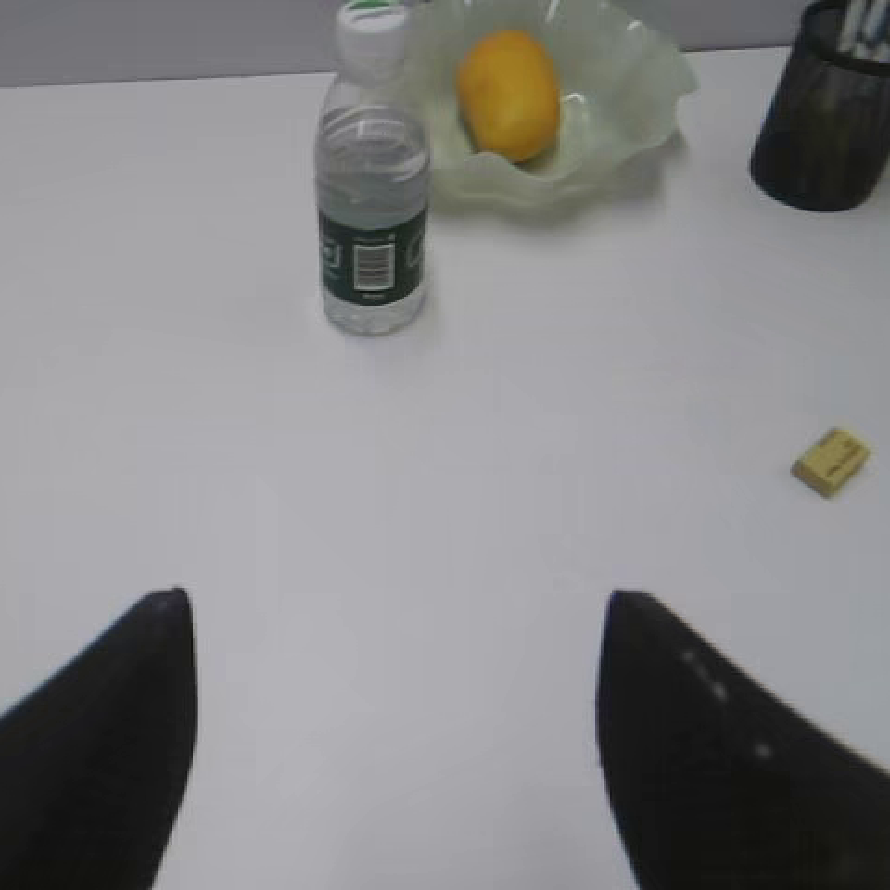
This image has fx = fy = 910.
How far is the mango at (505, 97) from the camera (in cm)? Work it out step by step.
Real size ~ 6.3 cm
Opposite edges: (463, 112), (556, 81)
Size in the image = sqrt((556 - 463)**2 + (112 - 81)**2) = 98 px
Distance = focal length * real size / size in the image = 910 * 6.3 / 98 = 58.5 cm
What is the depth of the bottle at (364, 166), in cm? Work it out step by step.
Real size ~ 5.6 cm
Opposite edges: (316, 166), (429, 166)
Size in the image = 429 - 316 = 113 px
Distance = focal length * real size / size in the image = 910 * 5.6 / 113 = 45.1 cm
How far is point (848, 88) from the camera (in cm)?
52.3
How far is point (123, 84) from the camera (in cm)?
68.3
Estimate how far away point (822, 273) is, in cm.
54.0
